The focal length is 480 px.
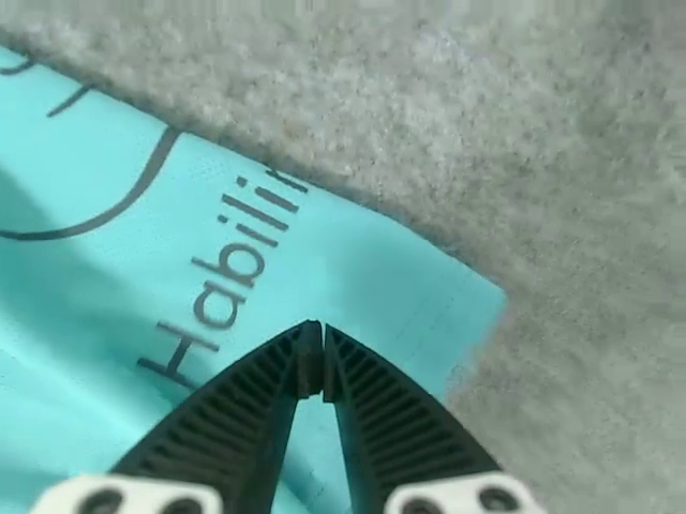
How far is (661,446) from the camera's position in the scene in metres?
0.174

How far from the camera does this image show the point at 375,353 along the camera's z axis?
4.54 inches

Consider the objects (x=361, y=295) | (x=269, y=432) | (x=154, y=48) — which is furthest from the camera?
(x=361, y=295)

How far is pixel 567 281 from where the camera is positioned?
15.3 cm

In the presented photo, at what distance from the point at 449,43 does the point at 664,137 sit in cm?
7.1

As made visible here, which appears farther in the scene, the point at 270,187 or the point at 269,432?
the point at 270,187

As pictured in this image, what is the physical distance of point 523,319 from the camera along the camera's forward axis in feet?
0.508

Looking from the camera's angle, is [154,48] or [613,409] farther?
[613,409]

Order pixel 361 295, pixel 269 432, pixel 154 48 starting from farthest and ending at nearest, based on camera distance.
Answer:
1. pixel 361 295
2. pixel 154 48
3. pixel 269 432

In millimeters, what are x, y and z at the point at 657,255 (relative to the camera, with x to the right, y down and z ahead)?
(96, -1, 154)

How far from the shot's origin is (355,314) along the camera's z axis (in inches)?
5.80

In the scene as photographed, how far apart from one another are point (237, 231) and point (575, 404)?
4.95 inches

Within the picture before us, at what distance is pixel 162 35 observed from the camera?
4.92 inches

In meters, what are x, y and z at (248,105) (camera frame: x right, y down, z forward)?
(-0.028, -0.041, 0.131)

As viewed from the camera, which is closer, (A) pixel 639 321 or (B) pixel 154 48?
(B) pixel 154 48

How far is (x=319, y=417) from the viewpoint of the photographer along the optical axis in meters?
0.134

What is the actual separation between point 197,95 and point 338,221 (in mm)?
51

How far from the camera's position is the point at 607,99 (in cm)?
14.0

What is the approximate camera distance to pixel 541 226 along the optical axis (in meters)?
0.147

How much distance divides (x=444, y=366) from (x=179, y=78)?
11.1cm

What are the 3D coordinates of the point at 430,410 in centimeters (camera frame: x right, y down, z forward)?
(1.5, 3.0, 9.6)

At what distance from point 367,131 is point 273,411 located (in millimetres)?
79

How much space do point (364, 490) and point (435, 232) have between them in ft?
0.270
